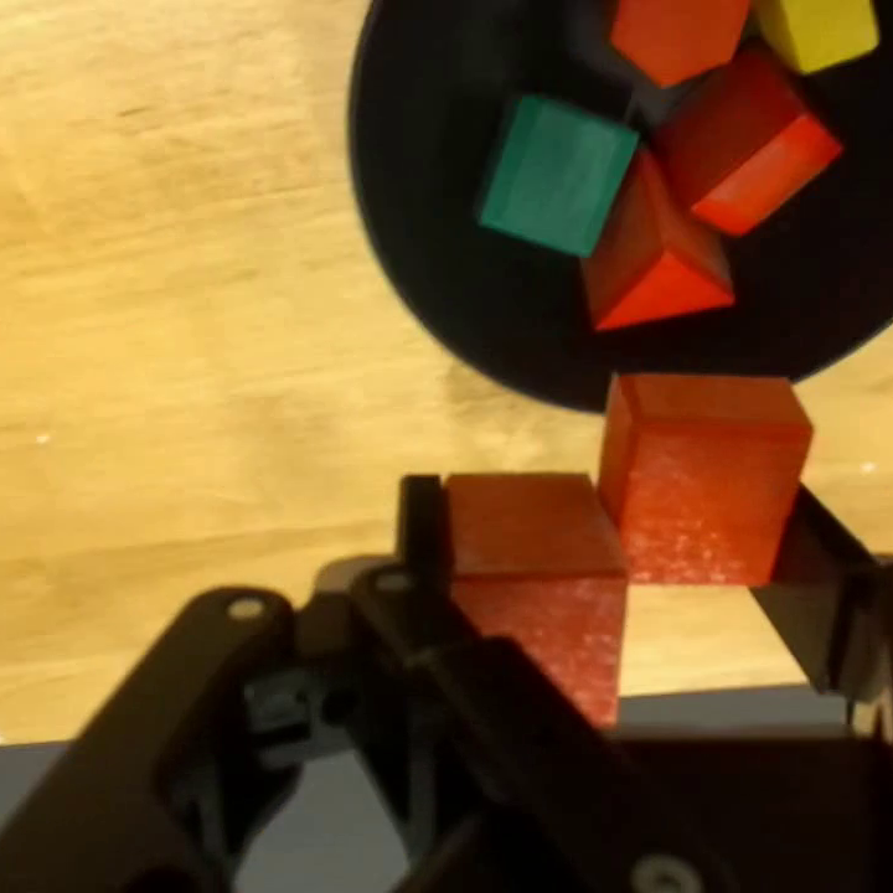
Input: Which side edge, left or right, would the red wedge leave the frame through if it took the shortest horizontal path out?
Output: right
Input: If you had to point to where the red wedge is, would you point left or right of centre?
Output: right
